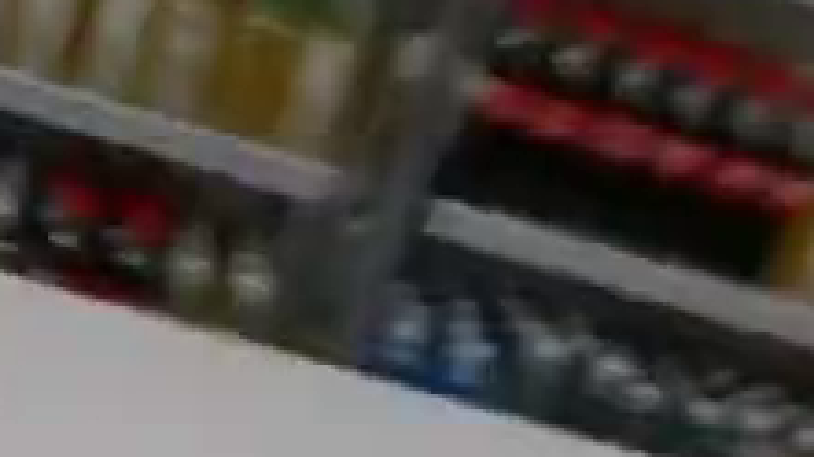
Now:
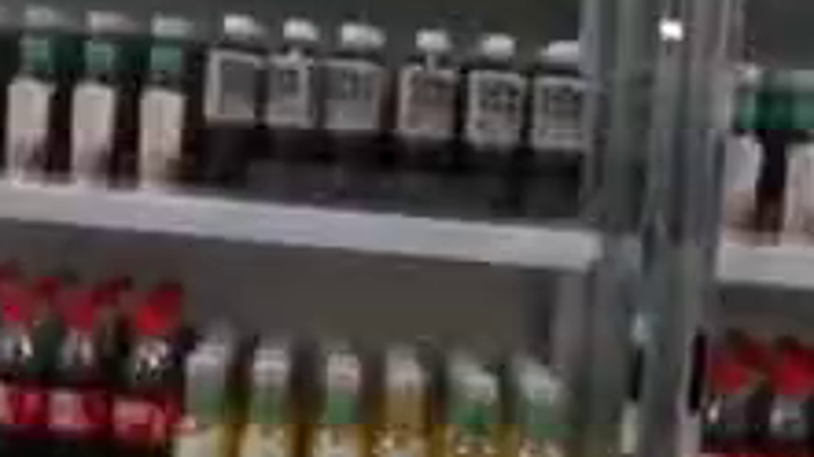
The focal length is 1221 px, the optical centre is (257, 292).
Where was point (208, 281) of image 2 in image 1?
out of view
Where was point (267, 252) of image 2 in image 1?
out of view
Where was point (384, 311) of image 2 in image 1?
out of view
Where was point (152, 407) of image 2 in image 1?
out of view
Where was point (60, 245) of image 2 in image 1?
out of view
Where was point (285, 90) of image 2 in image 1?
out of view
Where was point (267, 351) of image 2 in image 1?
out of view
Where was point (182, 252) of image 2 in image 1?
out of view
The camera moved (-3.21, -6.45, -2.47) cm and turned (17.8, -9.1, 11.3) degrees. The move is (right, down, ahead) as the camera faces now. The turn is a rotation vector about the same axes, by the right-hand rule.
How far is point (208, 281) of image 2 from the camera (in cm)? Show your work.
Match in image 1: out of view, so can't triangulate
Estimated depth ≈ 158.3 cm
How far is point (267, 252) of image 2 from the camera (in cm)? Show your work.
Match in image 1: out of view, so can't triangulate
Estimated depth ≈ 157.3 cm
